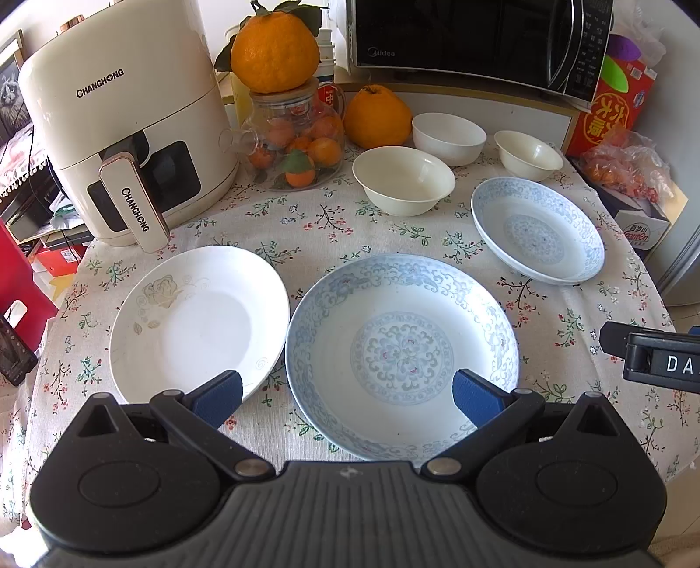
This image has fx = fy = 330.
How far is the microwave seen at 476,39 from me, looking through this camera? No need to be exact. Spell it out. thirty-four centimetres
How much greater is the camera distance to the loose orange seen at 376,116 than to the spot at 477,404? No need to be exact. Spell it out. twenty-eight centimetres
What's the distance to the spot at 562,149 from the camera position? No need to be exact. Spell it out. fifty-three centimetres
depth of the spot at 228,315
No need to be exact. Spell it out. twenty-eight centimetres
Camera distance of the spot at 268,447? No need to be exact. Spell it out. twenty-one centimetres
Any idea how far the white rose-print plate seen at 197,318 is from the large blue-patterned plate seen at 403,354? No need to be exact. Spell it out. nineteen centimetres
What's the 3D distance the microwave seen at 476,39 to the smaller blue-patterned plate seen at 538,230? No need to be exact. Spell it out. thirty-one centimetres
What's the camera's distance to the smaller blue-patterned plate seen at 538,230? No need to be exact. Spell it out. thirty-four centimetres
